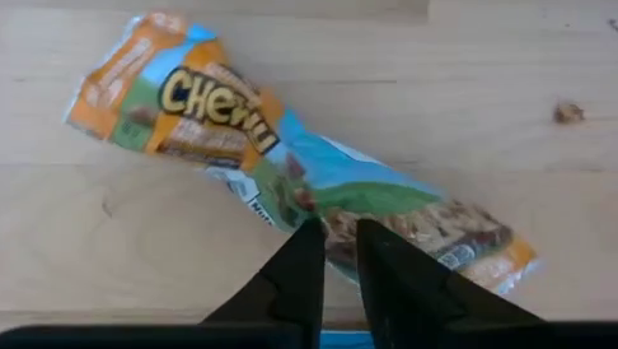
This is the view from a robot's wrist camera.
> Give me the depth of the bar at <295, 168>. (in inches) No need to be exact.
5
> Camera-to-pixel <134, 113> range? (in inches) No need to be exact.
4
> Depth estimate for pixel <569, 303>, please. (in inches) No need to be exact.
6
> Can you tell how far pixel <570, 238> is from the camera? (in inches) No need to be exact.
6
